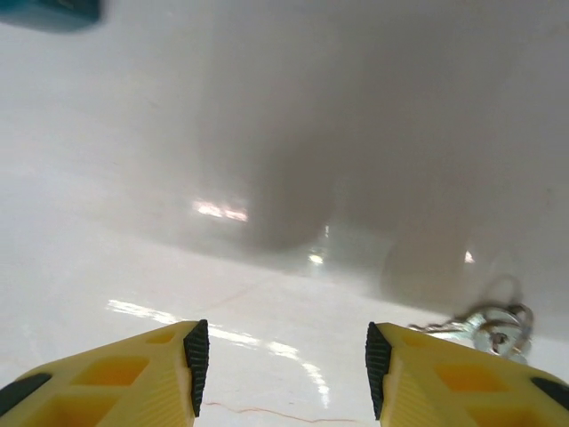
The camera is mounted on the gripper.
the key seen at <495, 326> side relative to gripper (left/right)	right
